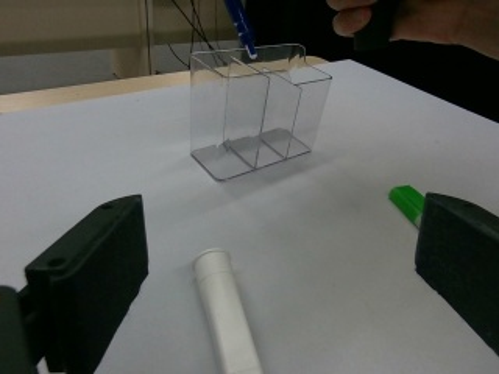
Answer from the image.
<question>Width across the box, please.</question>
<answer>133 mm, roughly.</answer>
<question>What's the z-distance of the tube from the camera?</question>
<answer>Roughly 195 mm from the viewpoint.</answer>
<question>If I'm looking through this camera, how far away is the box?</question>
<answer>It's about 294 mm away.</answer>
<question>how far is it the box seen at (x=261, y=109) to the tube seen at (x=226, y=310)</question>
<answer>~171 mm</answer>
